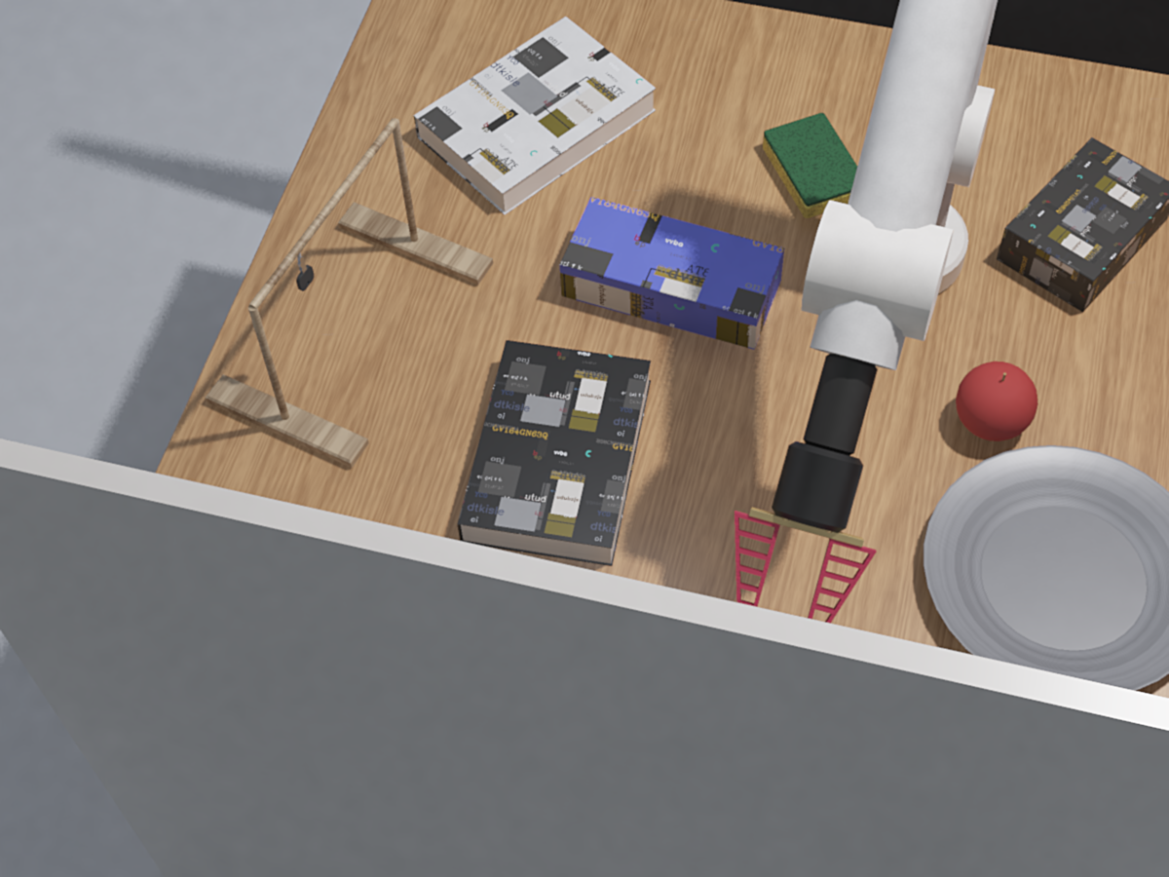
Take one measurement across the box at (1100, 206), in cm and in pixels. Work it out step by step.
Physical size ≈ 15.9 cm
Edges: (1033, 281), (1139, 164)
Size in pixels = √((1139 - 1033)² + (281 - 164)²) = 158 px
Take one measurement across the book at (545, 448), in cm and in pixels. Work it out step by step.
Physical size ≈ 14.0 cm
Edges: (480, 435), (632, 467)
Size in pixels = √((632 - 480)² + (467 - 435)²) = 155 px
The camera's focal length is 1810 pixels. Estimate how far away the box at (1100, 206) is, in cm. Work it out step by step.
Depth = focal length × physical size / size in pixels = 1810 × 15.9 / 158 = 182.1 cm
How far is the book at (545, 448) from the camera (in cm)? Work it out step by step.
Depth = focal length × physical size / size in pixels = 1810 × 14.0 / 155 = 163.5 cm
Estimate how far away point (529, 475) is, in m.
1.608
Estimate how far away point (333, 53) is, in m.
2.944
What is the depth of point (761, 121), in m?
1.870
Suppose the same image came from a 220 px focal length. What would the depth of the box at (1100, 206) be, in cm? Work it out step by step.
Depth = focal length × physical size / size in pixels = 220 × 15.9 / 158 = 22.1 cm
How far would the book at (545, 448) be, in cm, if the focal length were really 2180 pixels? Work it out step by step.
Depth = focal length × physical size / size in pixels = 2180 × 14.0 / 155 = 196.9 cm
